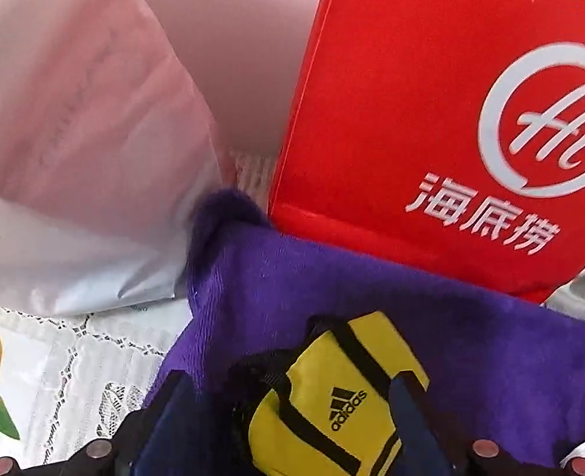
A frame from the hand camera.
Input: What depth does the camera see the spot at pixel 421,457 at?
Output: around 0.076m
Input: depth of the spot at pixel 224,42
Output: around 0.222m
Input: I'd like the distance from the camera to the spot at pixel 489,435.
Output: around 0.183m
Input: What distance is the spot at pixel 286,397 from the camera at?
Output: around 0.150m
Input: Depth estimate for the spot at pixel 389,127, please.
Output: around 0.146m
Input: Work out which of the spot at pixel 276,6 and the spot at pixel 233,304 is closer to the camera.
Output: the spot at pixel 233,304
